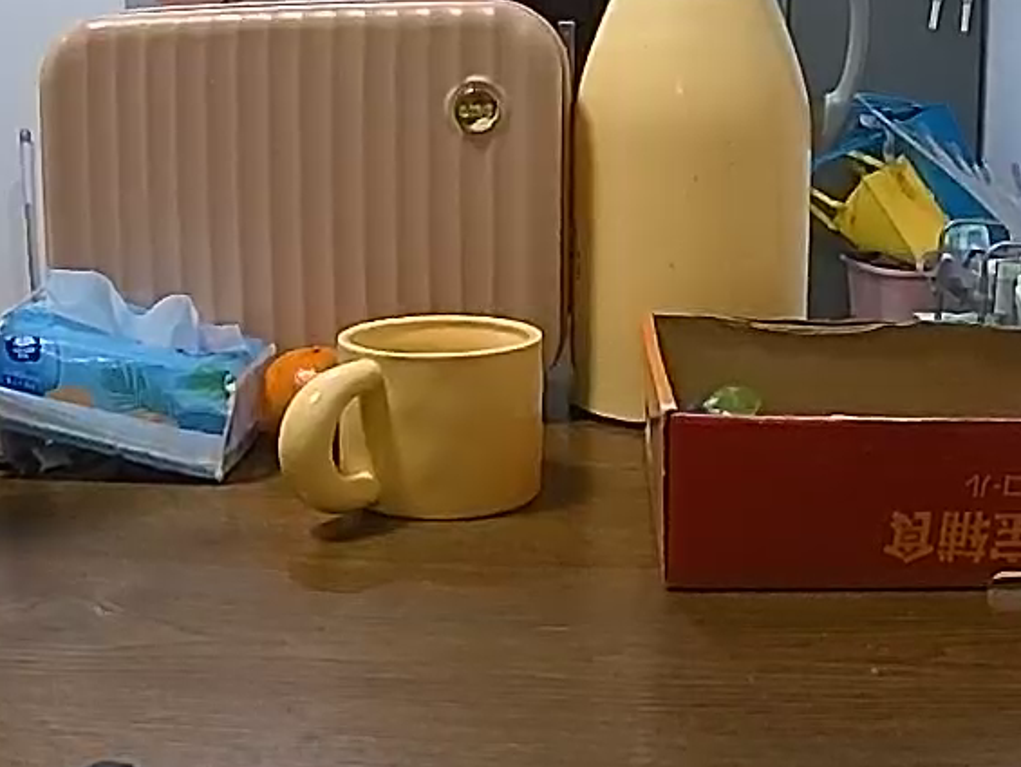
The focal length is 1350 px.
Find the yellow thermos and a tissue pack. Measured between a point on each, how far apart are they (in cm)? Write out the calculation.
Yellow thermos: pixel (696, 158), depth ≈ 73.1 cm
Tissue pack: pixel (116, 384), depth ≈ 63.4 cm
Difference across the image ≈ 31.7 cm
Depth difference = 73.1 − 63.4 = 9.7 cm
Distance = √(difference across the image² + depth difference²) = √(31.7² + 9.7²) = 33.2 cm
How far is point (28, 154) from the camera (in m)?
2.834
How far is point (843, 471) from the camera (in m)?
0.508
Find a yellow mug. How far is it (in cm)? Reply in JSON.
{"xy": [423, 413], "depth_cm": 58.9}
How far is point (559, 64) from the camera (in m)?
0.725
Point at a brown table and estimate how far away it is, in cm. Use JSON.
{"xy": [524, 700], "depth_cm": 43.3}
